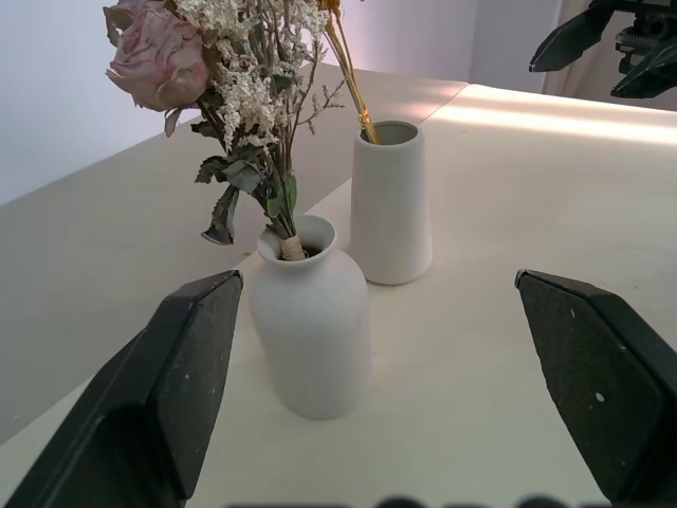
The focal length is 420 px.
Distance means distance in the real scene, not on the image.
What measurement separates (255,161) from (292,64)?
0.05 meters

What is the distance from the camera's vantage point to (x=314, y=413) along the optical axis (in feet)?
0.93

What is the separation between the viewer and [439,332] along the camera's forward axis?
1.097 ft

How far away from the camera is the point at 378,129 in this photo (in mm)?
337

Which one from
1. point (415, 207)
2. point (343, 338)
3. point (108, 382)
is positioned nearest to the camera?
point (108, 382)

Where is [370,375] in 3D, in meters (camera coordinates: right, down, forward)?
(0.023, 0.086, 0.301)

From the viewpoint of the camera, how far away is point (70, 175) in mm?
607

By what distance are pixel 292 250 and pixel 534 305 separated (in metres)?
0.16

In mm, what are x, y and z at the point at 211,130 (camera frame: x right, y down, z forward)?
(-62, -61, 203)

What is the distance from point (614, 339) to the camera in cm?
6.8

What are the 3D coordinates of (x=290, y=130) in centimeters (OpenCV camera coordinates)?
(-2.4, -6.3, 20.8)

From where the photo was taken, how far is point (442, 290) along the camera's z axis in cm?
36.9

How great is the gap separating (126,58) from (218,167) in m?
0.06

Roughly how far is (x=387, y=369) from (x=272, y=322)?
0.11 meters

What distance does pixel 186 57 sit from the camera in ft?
0.58

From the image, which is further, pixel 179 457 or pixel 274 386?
pixel 274 386

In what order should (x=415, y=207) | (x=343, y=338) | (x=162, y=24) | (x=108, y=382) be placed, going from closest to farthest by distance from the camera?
(x=108, y=382), (x=162, y=24), (x=343, y=338), (x=415, y=207)

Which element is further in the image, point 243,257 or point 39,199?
point 39,199

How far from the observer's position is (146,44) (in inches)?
6.84

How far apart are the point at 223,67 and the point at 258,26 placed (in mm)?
24

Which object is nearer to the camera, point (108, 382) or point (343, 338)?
point (108, 382)

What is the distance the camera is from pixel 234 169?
20.5 centimetres

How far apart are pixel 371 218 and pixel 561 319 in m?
0.28
